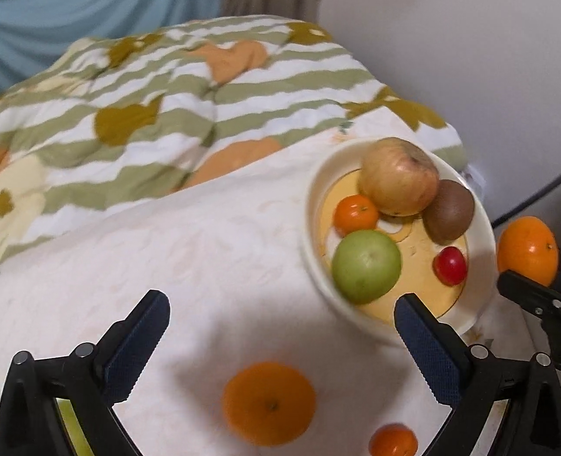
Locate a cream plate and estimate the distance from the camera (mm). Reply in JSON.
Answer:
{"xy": [312, 212], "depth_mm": 214}

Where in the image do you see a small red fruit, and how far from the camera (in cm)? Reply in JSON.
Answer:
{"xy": [451, 266], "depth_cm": 19.5}

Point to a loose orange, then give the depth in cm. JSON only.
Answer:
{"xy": [269, 403], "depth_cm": 12.6}

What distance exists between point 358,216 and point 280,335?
107 millimetres

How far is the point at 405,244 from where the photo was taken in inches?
8.90

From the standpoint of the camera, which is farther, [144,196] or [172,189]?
[172,189]

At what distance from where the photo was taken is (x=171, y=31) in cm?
71.1

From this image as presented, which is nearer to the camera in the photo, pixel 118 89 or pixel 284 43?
pixel 118 89

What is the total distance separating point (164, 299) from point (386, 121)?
31.2 centimetres

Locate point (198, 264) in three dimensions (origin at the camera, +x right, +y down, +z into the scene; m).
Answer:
(-0.065, 0.029, 0.207)

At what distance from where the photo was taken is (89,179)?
0.44 meters

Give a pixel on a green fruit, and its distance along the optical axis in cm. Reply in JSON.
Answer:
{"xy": [366, 266], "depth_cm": 16.5}

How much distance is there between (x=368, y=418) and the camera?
16.0 centimetres

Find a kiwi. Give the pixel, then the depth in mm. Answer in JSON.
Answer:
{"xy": [448, 211], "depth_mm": 207}

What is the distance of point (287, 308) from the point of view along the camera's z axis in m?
0.20

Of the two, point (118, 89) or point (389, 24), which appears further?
point (389, 24)

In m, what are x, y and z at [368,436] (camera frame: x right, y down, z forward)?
(0.067, 0.162, 0.153)

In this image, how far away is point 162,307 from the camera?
3.93 inches

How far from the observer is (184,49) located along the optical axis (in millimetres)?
640

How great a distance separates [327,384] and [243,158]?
1.219 feet

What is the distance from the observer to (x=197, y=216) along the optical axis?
22.7 centimetres

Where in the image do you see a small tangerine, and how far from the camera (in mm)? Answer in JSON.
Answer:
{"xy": [356, 213], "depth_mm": 200}

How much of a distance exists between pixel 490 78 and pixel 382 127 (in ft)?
1.72
